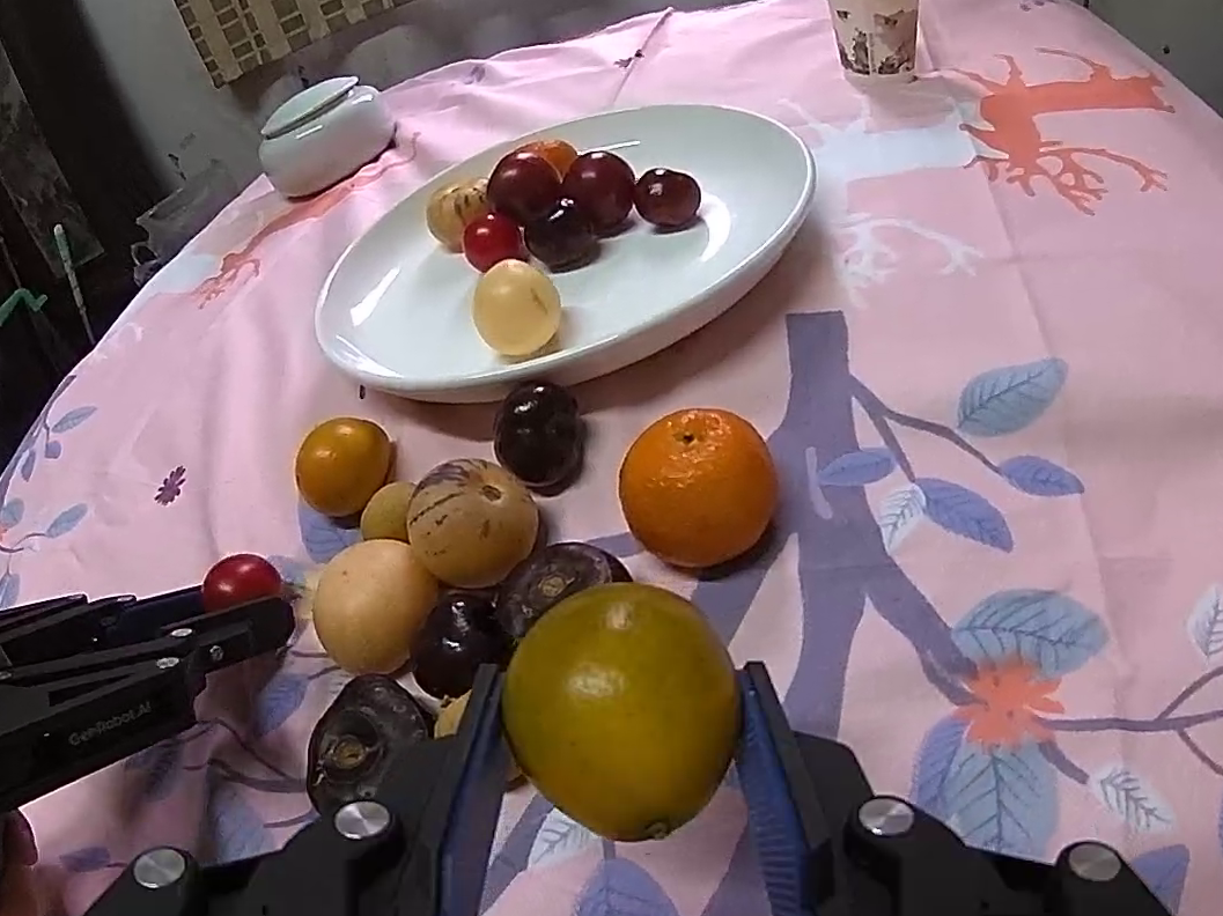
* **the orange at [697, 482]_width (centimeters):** 4
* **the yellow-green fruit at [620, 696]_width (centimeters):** 4
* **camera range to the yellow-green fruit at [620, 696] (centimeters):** 10
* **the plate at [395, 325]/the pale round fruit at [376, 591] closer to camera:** pale round fruit
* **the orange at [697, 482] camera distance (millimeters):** 192
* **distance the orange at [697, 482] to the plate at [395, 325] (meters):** 0.22
